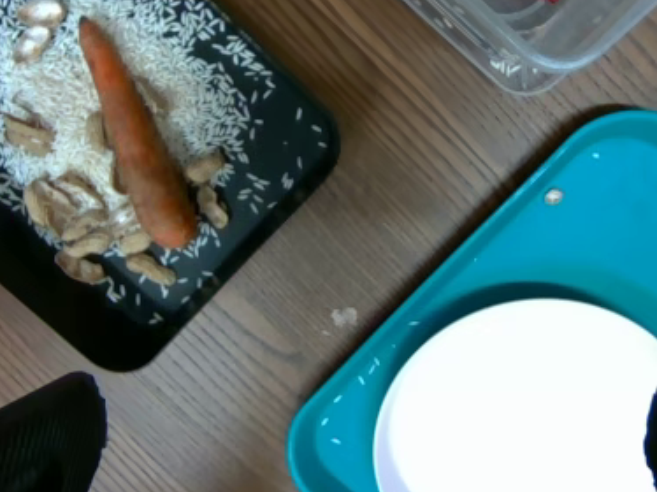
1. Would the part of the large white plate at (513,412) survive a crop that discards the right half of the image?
No.
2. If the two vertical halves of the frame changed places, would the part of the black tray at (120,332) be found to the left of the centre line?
No.
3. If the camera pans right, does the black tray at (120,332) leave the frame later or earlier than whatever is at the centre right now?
Earlier.
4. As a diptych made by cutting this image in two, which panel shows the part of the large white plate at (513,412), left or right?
Right.
